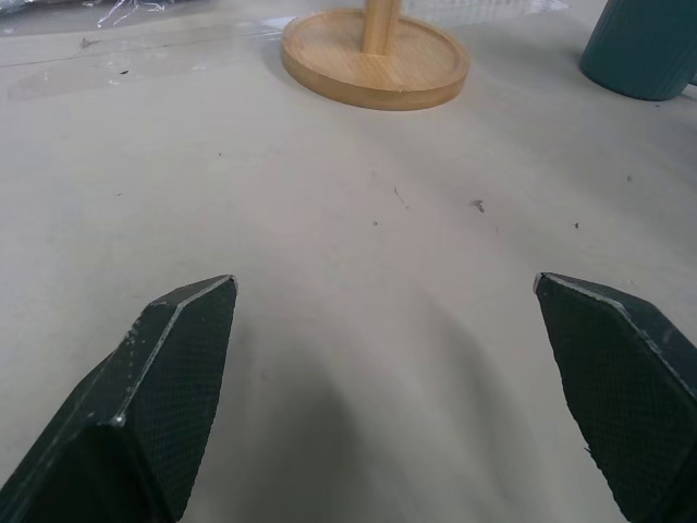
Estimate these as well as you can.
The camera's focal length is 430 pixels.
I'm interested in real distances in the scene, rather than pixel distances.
As the crow flies, point x=391, y=275 to point x=34, y=19 is 282 mm.
As the crow flies, point x=174, y=37 to point x=550, y=184 is 260 mm.
As the crow flies, point x=239, y=215 to point x=583, y=330 is 133 mm.
